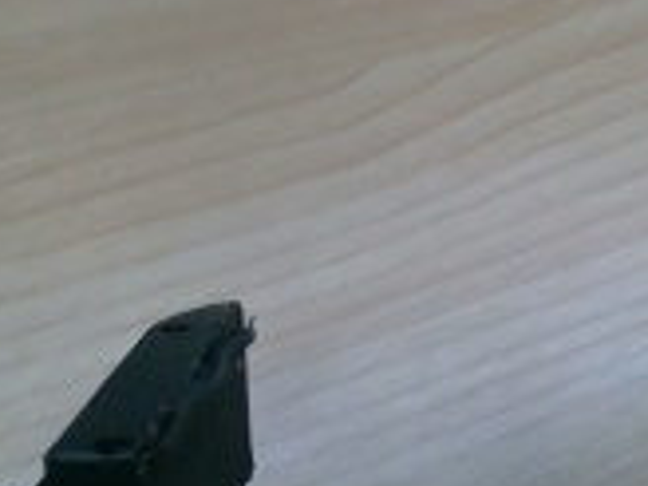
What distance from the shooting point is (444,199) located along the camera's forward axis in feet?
0.490

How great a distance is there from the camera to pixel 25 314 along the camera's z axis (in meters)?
0.140

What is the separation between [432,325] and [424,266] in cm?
1.1

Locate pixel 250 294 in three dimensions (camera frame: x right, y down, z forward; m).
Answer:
(-0.012, 0.008, 0.140)

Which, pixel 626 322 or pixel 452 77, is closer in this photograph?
pixel 626 322

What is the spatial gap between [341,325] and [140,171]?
48 mm

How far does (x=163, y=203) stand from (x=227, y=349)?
0.218ft

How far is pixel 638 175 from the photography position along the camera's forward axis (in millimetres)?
150

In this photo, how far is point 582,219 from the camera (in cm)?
14.5

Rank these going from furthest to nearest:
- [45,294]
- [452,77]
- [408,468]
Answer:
[452,77], [45,294], [408,468]

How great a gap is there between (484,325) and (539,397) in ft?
0.048

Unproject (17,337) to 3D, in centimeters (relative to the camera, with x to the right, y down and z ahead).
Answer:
(-4.8, 1.5, 13.8)

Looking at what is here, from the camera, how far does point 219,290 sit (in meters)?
0.141

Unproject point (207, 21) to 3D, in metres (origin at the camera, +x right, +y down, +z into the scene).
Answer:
(-0.023, -0.044, 0.181)

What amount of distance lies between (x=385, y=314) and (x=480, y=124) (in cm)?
4.5

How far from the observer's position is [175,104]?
16.7cm

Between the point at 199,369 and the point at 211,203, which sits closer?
the point at 199,369

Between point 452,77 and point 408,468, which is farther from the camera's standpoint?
point 452,77

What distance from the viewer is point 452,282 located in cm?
13.9

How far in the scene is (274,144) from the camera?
0.523ft

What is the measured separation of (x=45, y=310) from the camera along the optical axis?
140 mm

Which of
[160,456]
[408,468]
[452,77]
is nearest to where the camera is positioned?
[160,456]

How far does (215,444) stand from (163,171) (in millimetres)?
81
